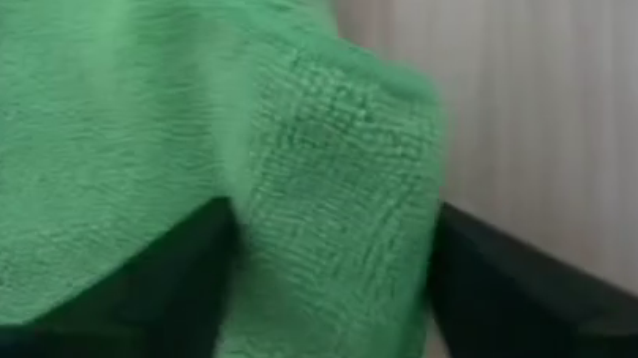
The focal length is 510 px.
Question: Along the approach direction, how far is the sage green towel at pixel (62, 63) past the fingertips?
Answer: approx. 0.4 inches

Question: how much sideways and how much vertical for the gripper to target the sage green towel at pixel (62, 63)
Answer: left 2.2 inches and up 1.3 inches

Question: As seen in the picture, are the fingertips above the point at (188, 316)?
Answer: yes

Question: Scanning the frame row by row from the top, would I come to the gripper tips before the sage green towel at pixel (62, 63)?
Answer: no

